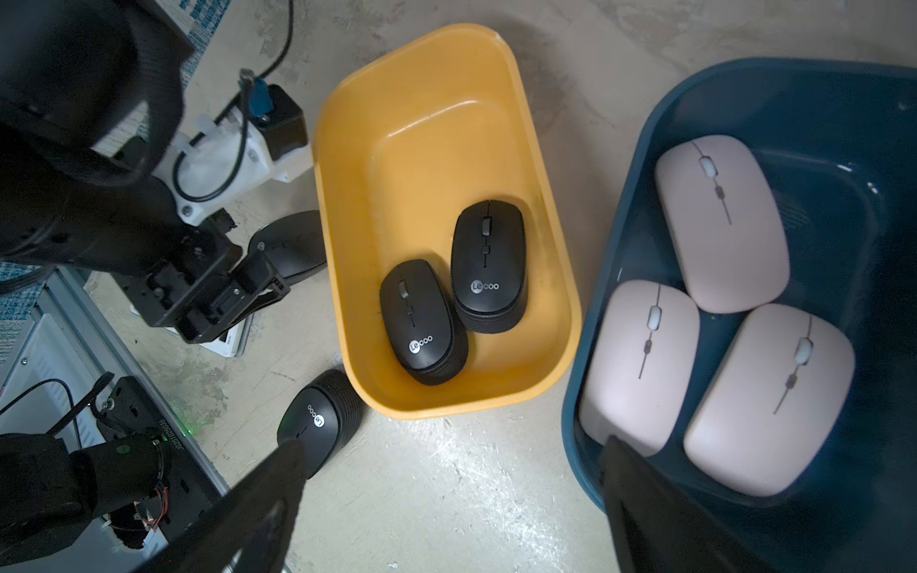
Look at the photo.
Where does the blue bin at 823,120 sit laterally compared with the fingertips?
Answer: About 0.216 metres to the right, I think.
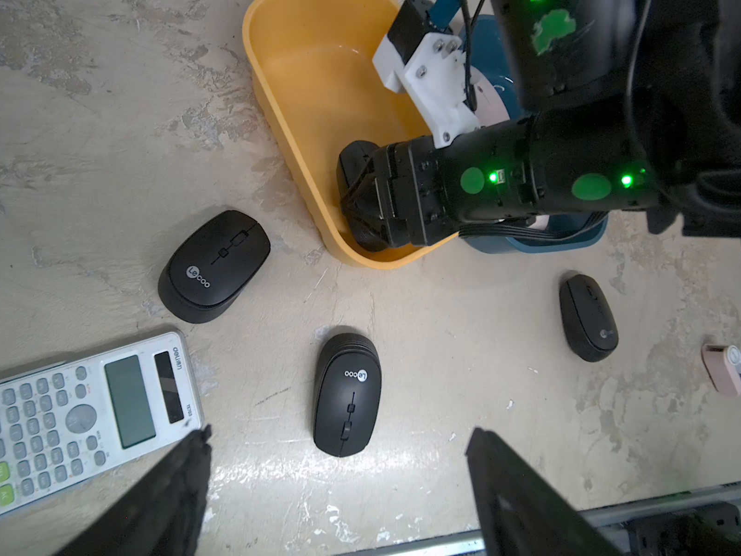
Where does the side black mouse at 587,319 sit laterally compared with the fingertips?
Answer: About 0.279 metres to the right, I think.
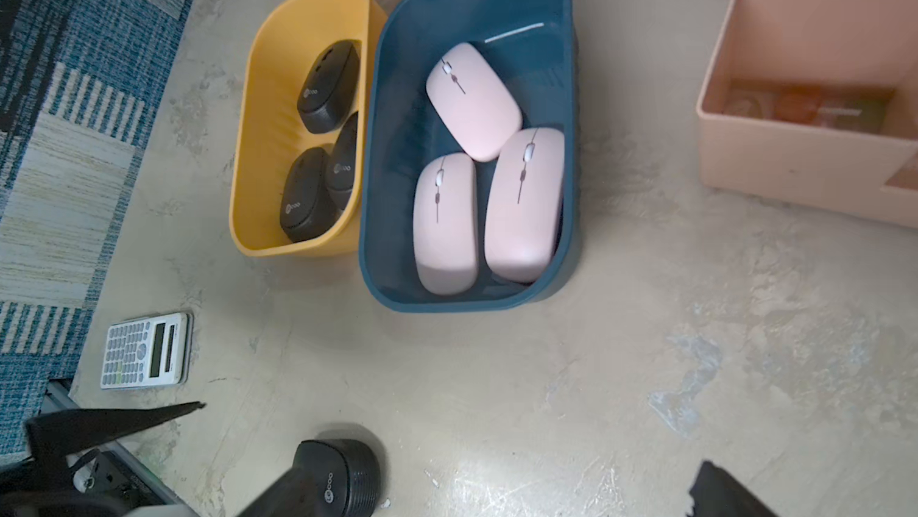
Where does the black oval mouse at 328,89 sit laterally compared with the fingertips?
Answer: About 0.178 metres to the left, I think.
